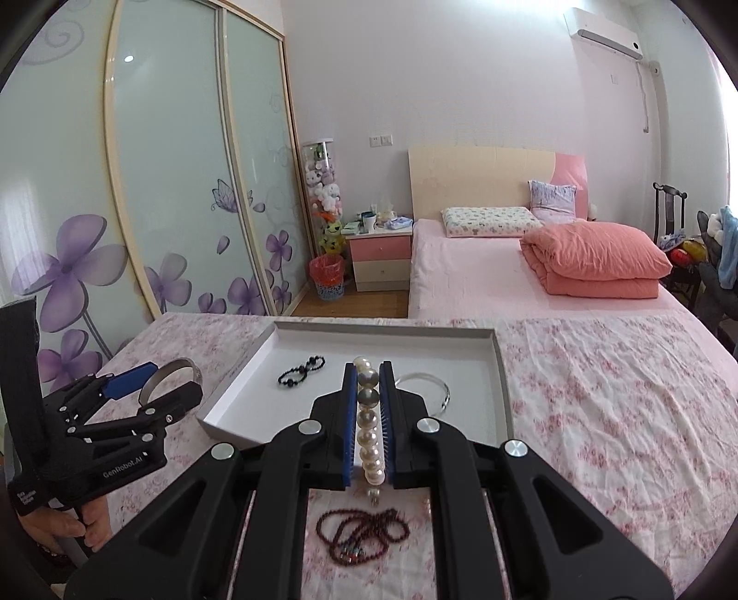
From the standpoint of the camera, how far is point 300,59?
5.473 ft

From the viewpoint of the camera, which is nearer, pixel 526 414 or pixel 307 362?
pixel 526 414

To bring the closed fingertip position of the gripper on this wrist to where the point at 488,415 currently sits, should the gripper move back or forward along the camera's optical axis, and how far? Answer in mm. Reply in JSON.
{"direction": "forward", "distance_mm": 137}

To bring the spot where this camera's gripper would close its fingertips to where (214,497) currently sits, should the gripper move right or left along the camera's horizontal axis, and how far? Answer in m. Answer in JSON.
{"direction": "left", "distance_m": 0.038}

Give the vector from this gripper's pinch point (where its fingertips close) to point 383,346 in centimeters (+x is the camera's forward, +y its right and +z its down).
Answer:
(26.1, 1.9, 2.9)

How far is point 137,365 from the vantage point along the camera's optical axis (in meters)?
0.41

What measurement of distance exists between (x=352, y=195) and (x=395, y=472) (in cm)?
231.4

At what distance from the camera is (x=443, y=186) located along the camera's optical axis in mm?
1968

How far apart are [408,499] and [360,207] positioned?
2232 mm

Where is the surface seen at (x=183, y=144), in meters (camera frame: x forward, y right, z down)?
(0.976, -0.864, -0.727)

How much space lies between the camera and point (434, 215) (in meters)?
2.08

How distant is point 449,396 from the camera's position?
297 mm

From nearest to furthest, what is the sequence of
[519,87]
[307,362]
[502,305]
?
[307,362]
[502,305]
[519,87]

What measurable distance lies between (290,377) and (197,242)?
1.13 metres

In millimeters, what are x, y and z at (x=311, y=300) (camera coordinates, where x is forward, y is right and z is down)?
(2179, -440, 4)

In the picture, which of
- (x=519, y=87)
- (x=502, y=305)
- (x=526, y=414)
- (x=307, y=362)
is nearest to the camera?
(x=526, y=414)

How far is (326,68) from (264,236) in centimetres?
148.3

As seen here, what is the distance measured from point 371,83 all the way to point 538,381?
2.28 metres

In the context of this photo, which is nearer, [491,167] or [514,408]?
[514,408]

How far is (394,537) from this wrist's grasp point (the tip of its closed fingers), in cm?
16.2

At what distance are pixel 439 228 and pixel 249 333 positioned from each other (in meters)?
1.68

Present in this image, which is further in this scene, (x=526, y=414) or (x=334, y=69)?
(x=334, y=69)

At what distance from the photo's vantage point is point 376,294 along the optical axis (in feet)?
7.00

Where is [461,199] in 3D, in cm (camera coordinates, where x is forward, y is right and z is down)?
(198.0, 70.2, -75.9)

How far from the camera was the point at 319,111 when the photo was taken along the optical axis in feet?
6.22

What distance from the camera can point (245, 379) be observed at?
355mm

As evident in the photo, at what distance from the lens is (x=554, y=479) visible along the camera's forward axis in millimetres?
50
